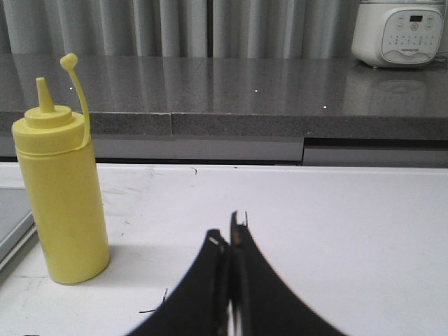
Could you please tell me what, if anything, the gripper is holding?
Nothing visible
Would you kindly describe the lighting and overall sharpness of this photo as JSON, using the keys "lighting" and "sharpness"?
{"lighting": "bright", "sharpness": "mostly clear"}
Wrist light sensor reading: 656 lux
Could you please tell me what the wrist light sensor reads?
656 lux
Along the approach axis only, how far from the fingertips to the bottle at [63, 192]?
17.8 centimeters
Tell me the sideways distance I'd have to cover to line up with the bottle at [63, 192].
14.5 centimeters to the left
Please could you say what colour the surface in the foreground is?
White
